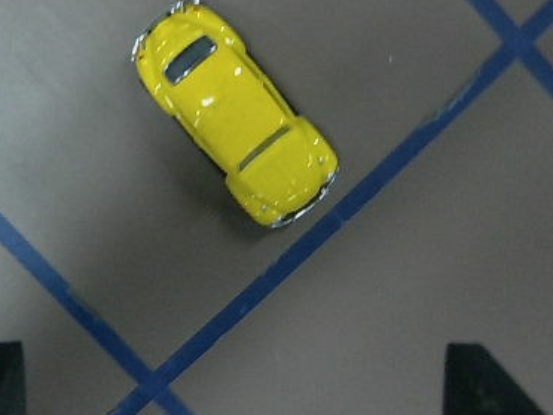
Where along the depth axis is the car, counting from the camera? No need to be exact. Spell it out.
Thirty centimetres
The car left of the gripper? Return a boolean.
False
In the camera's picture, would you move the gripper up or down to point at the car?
Up
